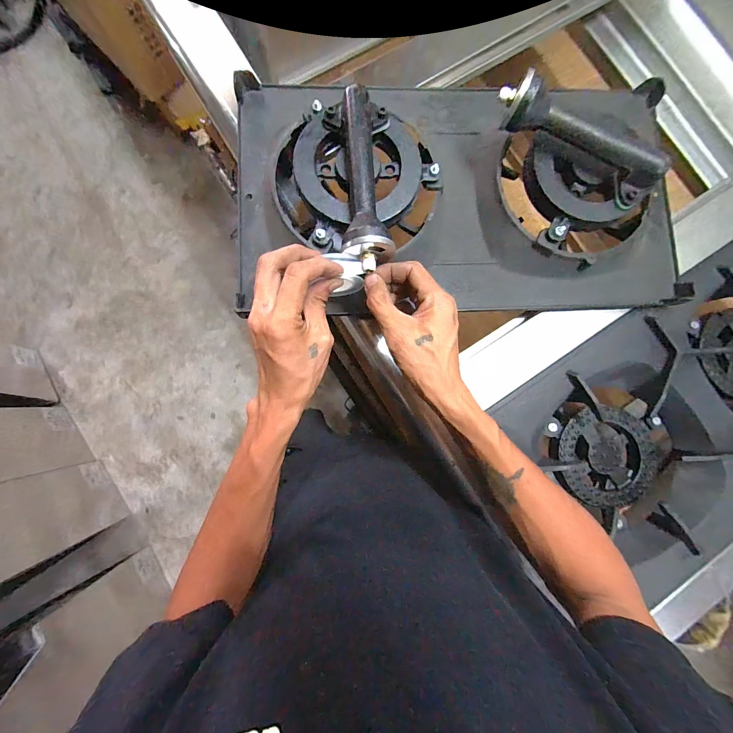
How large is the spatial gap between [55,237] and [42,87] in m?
0.666

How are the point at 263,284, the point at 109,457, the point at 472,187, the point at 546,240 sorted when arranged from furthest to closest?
the point at 109,457 > the point at 472,187 > the point at 546,240 > the point at 263,284

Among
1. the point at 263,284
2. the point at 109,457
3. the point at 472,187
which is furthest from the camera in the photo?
the point at 109,457

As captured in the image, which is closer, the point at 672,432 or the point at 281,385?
the point at 281,385

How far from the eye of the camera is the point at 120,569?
1.154 meters

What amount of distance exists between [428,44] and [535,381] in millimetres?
471

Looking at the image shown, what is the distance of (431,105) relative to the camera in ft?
1.315

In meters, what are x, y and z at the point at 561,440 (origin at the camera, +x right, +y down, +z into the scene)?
(0.258, 0.097, 0.417)

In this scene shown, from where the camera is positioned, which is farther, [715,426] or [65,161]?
[65,161]

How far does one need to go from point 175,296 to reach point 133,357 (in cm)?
31.1

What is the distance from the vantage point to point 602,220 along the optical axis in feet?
1.154

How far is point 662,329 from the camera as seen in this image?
39.2 cm

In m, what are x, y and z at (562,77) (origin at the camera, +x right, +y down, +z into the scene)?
(0.438, -0.646, 0.706)

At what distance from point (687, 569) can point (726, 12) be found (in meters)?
0.761

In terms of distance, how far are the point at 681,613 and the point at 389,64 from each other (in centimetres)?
76.3

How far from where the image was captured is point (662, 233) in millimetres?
391

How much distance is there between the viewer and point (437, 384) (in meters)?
0.276

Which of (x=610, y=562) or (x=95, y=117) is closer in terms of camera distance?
(x=610, y=562)

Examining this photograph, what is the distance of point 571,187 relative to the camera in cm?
35.0

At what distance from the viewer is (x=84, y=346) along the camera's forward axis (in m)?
1.332

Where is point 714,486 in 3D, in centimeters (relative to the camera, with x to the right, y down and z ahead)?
(42.5, 14.6, 38.5)

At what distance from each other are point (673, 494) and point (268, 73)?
2.893 ft

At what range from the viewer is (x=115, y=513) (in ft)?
4.238
